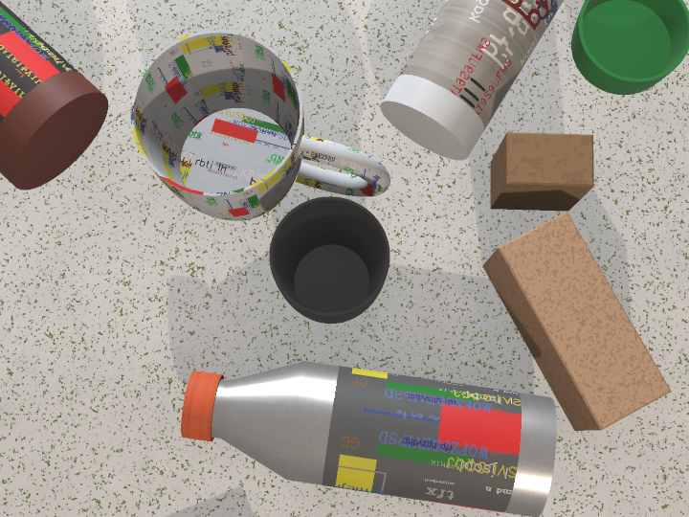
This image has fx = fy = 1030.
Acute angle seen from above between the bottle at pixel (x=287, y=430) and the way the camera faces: 82 deg
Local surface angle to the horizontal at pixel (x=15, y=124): 17 deg
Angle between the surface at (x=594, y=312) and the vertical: 90 deg
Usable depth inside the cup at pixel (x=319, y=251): 7.4 centimeters
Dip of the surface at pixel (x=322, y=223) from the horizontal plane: 86 deg
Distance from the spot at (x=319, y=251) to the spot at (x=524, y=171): 10.7 centimeters
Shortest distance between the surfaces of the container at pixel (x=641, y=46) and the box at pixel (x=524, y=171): 4.0 centimeters
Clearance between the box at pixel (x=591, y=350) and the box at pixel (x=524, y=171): 1.1 centimeters
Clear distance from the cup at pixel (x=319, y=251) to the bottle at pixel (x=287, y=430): 1.8 centimeters
